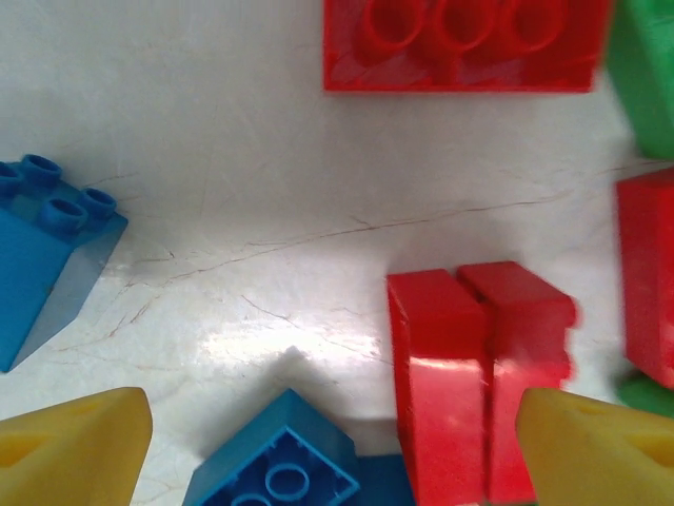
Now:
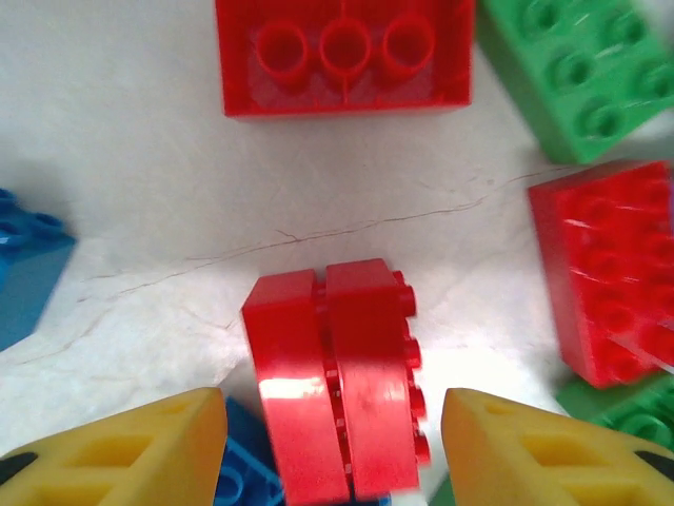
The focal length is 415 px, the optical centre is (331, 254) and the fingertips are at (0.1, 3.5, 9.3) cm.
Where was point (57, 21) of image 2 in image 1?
out of view
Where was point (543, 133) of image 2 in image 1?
[646, 125]
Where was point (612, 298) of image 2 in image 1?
out of view
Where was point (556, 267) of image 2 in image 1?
[636, 266]
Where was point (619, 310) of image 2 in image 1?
out of view
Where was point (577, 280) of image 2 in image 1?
[665, 282]
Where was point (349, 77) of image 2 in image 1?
[463, 53]
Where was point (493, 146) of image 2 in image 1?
[586, 136]
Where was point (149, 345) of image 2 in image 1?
[201, 334]
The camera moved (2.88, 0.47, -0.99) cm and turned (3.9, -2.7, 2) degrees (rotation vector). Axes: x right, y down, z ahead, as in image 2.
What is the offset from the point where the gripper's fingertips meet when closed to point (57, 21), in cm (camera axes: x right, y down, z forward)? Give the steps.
Match in image 1: out of view, so can't triangulate
Depth ≈ 12.1 cm
Right of the camera ≈ -8.1 cm
Down from the camera ≈ -6.9 cm
Offset = (right, down, depth) - fingertips = (-8.1, -6.9, 12.1) - (0.1, 3.5, 9.3) = (-8.2, -10.4, 2.8) cm
Between the fingers? no
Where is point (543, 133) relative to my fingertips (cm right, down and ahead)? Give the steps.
Match in image 1: (646, 125)
Lens distortion: small
Corrected for the turn = (646, 125) rotated by (-3.9, 2.7, -2) degrees = (667, 140)
Disparity in x = 667 - 543 = 124 px
Pixels from centre = 667 - 331 = 336 px
Depth = (focal length · move right - pixels from centre · move ahead) / disparity = (415 · 2.88 - 336 · (-0.99)) / 124 = (1195.2 - (-332.64)) / 124 = 1527.84 / 124 = 12.3 cm
Right of the camera = (x - centre x) · depth / focal length = (543 - 331) · 12.3 / 415 = 6.3 cm
Down from the camera = (y - centre y) · depth / focal length = (133 - 254) · 12.3 / 415 = -3.6 cm
Offset = (right, down, depth) - fingertips = (6.3, -3.6, 12.3) - (0.1, 3.5, 9.3) = (6.2, -7.1, 3.0) cm
Between the fingers? no
